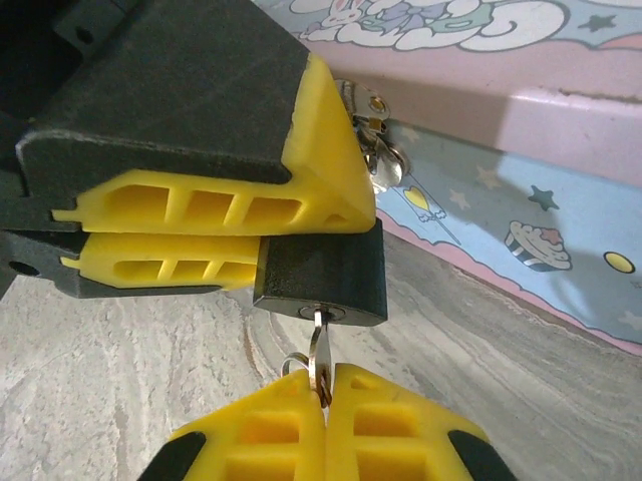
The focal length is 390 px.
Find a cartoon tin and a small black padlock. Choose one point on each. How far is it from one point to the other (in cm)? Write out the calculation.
Cartoon tin: at (522, 201), depth ≈ 8.7 cm
Small black padlock: at (321, 276), depth ≈ 8.1 cm
Gap across the image ≈ 4.8 cm
Depth gap = 8.7 - 8.1 = 0.6 cm
Straight-line distance = √(gap across the image² + depth gap²) = √(4.8² + 0.6²) = 4.8 cm
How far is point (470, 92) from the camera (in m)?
0.07
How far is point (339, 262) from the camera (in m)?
0.08
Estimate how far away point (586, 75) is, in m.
0.06
